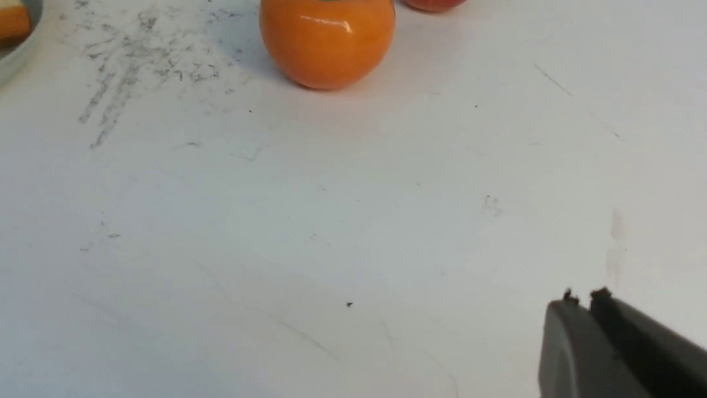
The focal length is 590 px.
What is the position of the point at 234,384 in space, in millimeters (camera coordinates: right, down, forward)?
(-45, 70, 221)

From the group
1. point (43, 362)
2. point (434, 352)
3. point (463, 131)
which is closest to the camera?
point (43, 362)

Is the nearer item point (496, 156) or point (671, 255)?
point (671, 255)

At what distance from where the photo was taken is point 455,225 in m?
0.299

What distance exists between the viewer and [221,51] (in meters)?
0.384

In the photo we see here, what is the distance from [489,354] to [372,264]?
6.5 centimetres

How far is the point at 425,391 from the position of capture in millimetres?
230

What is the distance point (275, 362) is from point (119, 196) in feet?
0.377

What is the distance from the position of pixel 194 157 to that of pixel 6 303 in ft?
0.367

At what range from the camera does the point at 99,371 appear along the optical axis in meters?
0.218

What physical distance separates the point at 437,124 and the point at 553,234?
3.91 inches

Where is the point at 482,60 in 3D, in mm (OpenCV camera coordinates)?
(93, -100, 428)

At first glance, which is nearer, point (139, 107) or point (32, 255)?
point (32, 255)

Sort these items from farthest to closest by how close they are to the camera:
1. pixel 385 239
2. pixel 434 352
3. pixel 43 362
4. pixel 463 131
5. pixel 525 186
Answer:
pixel 463 131
pixel 525 186
pixel 385 239
pixel 434 352
pixel 43 362

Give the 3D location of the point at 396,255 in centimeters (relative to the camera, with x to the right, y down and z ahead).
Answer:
(2.0, 2.7, 27.9)

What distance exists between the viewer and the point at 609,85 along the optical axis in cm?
42.7

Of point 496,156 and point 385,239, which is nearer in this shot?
point 385,239

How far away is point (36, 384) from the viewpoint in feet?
0.694

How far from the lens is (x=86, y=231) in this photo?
26.3cm

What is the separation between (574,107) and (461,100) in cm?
8.0

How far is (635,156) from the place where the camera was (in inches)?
14.45

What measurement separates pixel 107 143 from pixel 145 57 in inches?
3.29

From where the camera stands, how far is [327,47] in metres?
0.331
